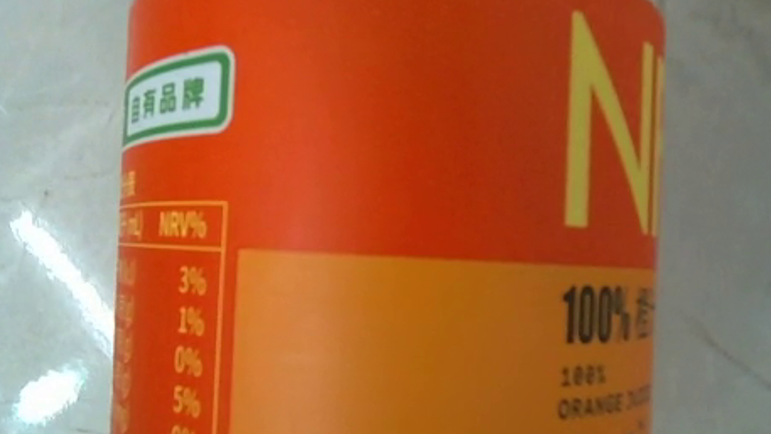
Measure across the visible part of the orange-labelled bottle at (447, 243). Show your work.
True span ≈ 4.9 cm
Edges: (120, 232), (655, 250)
Span in the image = √((655 − 120)² + (250 − 232)²) = 535 px
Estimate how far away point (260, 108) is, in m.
0.052
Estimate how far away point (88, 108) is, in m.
0.134
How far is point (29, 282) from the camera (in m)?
0.135
